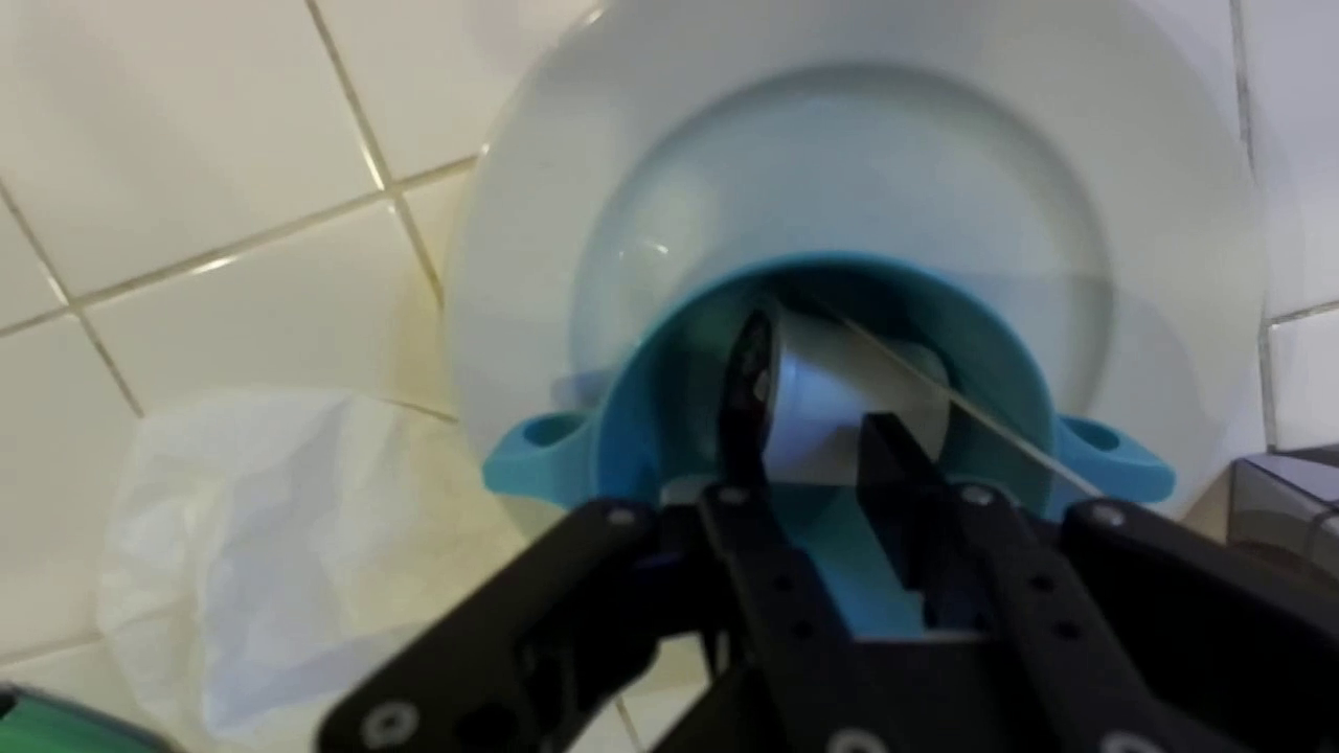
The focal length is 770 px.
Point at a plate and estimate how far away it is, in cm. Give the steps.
Position in the image: (988, 139)
Edge pixels: (466, 202), (1263, 265)
Apparent size = √((1263 - 466)² + (265 - 202)²) = 799 px
Physical size ≈ 20.1 cm
Distance = focal length × physical size / apparent size = 770 × 20.1 / 799 = 19.4 cm
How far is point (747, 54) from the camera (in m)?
0.183
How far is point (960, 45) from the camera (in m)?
0.180
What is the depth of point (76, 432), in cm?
25.1
